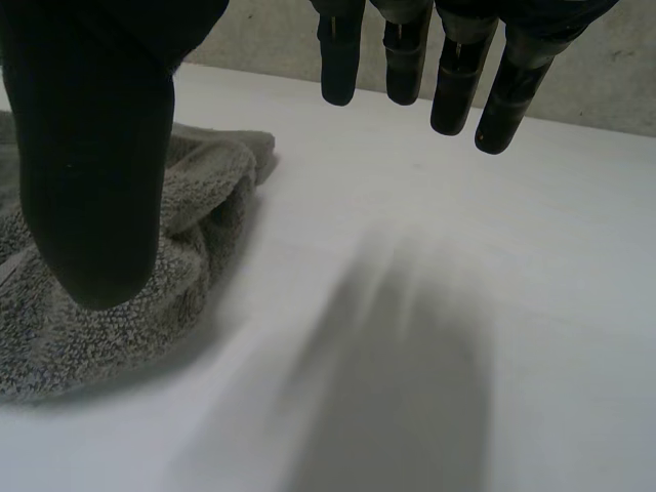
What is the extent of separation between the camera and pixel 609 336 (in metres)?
0.233

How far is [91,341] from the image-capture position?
0.161 meters

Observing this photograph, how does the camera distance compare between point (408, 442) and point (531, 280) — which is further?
point (531, 280)

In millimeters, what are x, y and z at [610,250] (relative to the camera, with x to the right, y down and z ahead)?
(228, 6, 319)

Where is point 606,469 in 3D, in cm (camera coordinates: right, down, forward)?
(11.6, 9.3, 16.4)

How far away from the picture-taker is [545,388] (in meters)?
0.197

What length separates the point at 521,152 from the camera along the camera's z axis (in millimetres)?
514

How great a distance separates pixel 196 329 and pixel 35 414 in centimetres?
7.6

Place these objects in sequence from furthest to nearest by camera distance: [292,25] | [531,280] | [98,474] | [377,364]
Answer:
[292,25] → [531,280] → [377,364] → [98,474]

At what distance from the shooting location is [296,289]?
0.250m

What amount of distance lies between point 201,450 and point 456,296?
169 millimetres

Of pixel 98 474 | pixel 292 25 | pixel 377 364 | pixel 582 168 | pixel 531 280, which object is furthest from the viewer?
pixel 292 25

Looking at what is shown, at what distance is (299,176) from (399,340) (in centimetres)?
22.2

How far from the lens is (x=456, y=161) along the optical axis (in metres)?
0.465

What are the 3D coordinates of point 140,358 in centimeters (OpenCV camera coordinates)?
(-7.7, 4.9, 16.9)

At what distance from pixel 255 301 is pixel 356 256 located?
0.270 feet

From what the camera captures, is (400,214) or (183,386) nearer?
(183,386)

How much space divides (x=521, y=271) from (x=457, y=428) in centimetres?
15.0

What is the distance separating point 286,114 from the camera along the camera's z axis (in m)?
0.583

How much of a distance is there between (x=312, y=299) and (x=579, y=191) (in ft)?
1.102

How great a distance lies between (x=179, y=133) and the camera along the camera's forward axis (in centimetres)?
34.9

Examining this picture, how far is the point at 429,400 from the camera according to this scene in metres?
0.187

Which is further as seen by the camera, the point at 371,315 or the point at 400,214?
the point at 400,214
